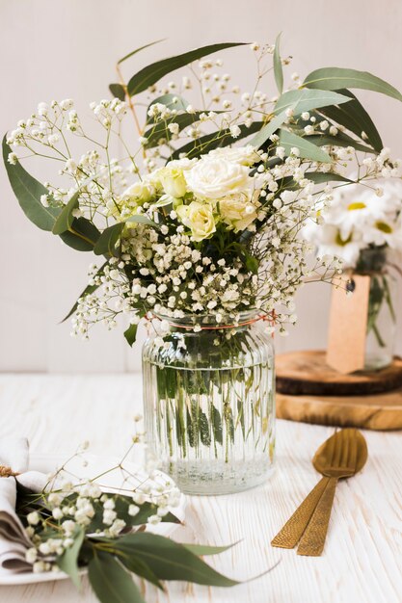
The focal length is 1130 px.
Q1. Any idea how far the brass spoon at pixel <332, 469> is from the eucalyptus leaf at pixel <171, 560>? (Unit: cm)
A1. 26.8 centimeters

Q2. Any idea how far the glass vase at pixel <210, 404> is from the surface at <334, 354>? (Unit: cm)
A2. 29.8 centimeters

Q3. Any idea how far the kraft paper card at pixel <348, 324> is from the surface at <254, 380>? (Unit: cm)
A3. 26.0 centimeters

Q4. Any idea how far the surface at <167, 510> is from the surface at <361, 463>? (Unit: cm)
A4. 24.3 centimeters

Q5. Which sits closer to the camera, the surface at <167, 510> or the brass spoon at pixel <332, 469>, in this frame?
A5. the surface at <167, 510>

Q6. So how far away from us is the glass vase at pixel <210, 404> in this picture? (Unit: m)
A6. 0.941 meters

